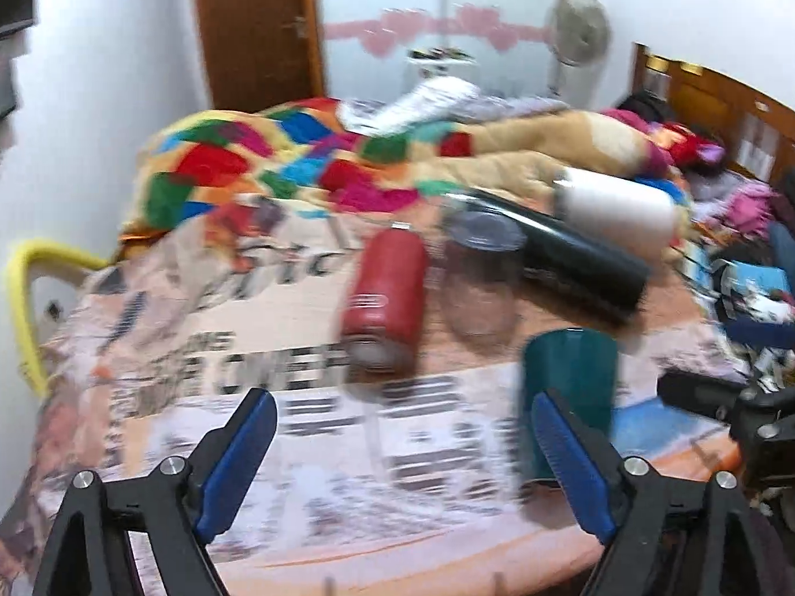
What's the span of the red bottle along its longest direction?
12.1 centimeters
Distance of the black flask seen at (x=571, y=271) from the lens?
26.8 centimeters
open gripper how much for the red bottle?
5.7 centimeters
Which is nearer to the camera, would you say: the white flask seen at (x=615, y=211) or the red bottle?
The red bottle
